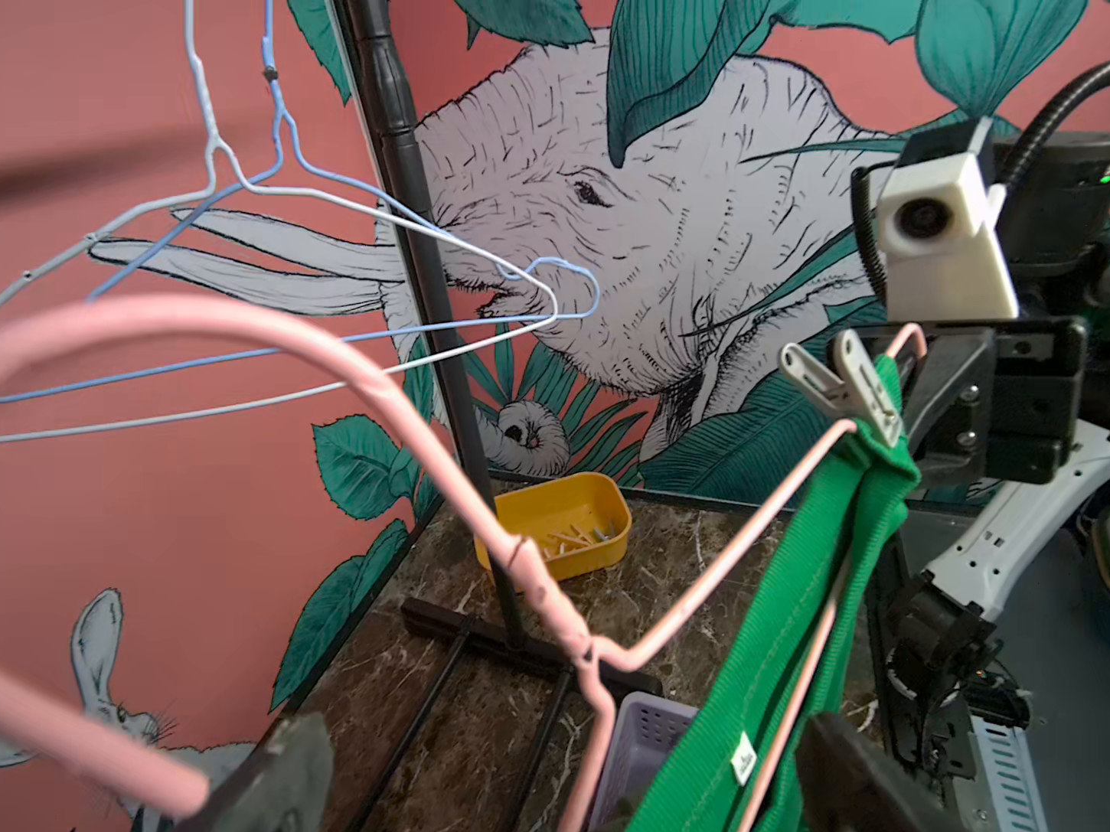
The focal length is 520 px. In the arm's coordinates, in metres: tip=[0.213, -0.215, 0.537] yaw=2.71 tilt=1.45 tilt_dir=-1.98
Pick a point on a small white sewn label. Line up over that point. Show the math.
Small white sewn label: pixel (745, 757)
Spot straight below the gripper: below the image
Gap right in the image ≈ 0.044 m
Gap up in the image ≈ 0.026 m
Image right, in the arm's axes = (cos(yaw), sin(yaw)) = (cos(2.71), sin(2.71)) = (-0.908, 0.418)
Image up, in the arm's axes = (-sin(yaw), cos(yaw)) = (-0.418, -0.908)
Move = gap right × image right + gap up × image up = 0.044 × (-0.908, 0.418) + 0.026 × (-0.418, -0.908) = (-0.051, -0.005) m
New position = tip + move = (0.213, -0.215) + (-0.051, -0.005) = (0.162, -0.220) m
Distance to move = √((-0.051)² + (-0.005)²) = 0.051 m
Lined up before the move (within 0.02 m)? 0.051 ≥ 0.02, so no
